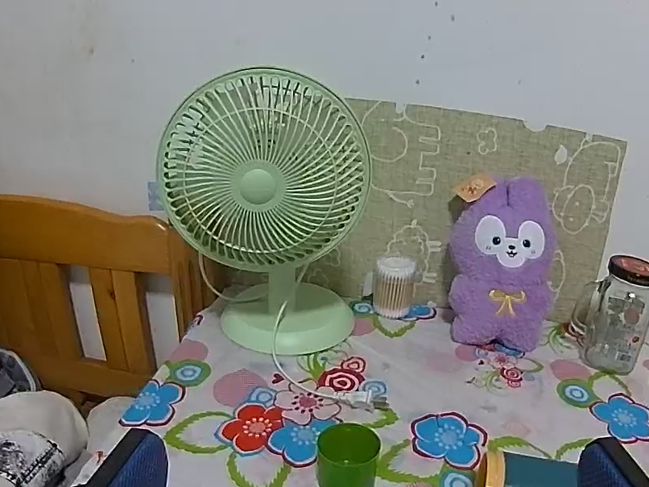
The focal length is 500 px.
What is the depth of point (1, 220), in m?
0.682
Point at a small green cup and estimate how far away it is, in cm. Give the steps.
Location: (346, 459)
Edges: (316, 460), (378, 463)
Size in the image = √((378 - 316)² + (463 - 460)²) = 62 px
Actual size ≈ 4.8 cm
Depth = focal length × actual size / size in the image = 500 × 4.8 / 62 = 38.7 cm
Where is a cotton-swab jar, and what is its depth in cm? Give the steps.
Location: (394, 286)
Edges: (393, 318), (397, 256)
Size in the image = √((397 - 393)² + (318 - 256)²) = 62 px
Actual size ≈ 8.6 cm
Depth = focal length × actual size / size in the image = 500 × 8.6 / 62 = 69.4 cm
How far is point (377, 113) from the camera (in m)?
0.628
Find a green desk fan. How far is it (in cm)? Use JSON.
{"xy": [268, 205], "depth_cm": 46.4}
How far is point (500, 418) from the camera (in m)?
0.499
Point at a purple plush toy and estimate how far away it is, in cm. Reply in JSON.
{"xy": [502, 266], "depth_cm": 59.7}
